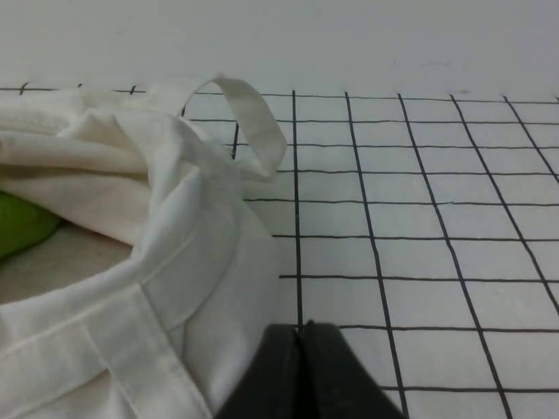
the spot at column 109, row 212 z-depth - 350 millimeters.
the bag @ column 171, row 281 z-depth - 237 millimeters.
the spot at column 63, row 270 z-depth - 350 millimeters.
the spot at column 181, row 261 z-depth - 242 millimeters.
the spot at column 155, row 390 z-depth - 230 millimeters.
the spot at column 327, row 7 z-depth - 538 millimeters.
